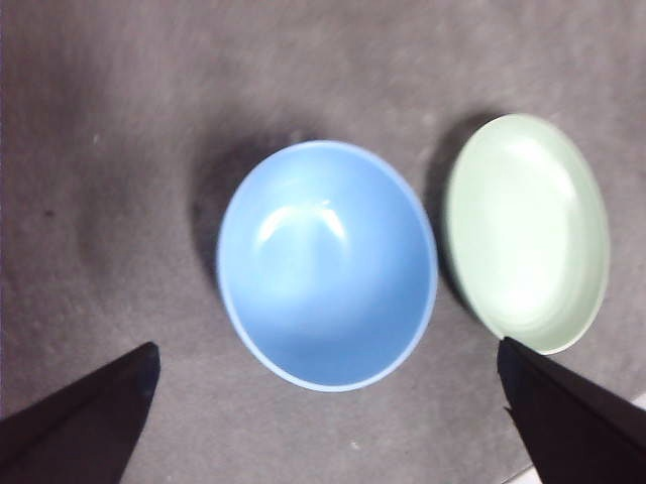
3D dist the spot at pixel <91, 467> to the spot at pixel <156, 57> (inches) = 9.5
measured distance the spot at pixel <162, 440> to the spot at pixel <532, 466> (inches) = 12.0
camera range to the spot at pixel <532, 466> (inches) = 15.2
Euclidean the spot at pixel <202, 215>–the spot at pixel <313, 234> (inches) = 2.8
